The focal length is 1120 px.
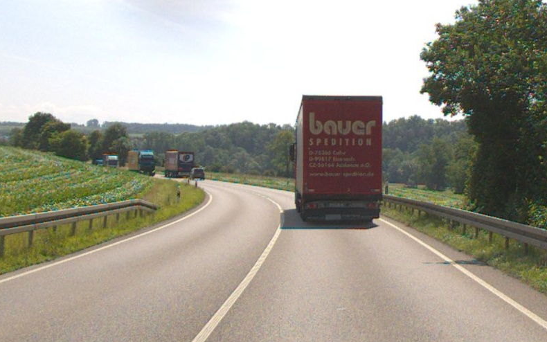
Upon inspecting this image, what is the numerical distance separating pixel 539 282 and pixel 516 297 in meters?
1.65

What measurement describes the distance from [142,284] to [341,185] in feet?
61.9

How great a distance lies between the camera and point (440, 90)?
3773 centimetres

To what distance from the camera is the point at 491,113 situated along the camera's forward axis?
1417 inches

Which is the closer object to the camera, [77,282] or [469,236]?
[77,282]

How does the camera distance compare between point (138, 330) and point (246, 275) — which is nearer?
point (138, 330)

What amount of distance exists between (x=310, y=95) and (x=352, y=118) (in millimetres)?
1479

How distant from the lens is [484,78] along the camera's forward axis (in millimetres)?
34229

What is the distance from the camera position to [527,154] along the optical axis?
35.0m

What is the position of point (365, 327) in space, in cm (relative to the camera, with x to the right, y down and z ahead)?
(94, 153, 1141)

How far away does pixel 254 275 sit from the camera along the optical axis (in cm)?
1767

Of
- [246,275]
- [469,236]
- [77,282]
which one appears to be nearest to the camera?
[77,282]

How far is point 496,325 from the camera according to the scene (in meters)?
11.6

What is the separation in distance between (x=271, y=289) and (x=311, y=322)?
3411mm

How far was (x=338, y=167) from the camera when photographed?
34.7m

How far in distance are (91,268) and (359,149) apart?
55.4 ft

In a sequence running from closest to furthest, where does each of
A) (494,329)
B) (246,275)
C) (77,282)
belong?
(494,329) < (77,282) < (246,275)

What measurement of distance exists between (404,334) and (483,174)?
88.1 ft

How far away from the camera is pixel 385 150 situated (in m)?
34.3

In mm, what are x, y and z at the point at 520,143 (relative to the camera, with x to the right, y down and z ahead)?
(7968, -854, 35589)

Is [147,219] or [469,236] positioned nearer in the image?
[469,236]

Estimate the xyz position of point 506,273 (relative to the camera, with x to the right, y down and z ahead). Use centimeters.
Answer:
(383, 162, 1811)

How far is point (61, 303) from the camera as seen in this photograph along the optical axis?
13905mm
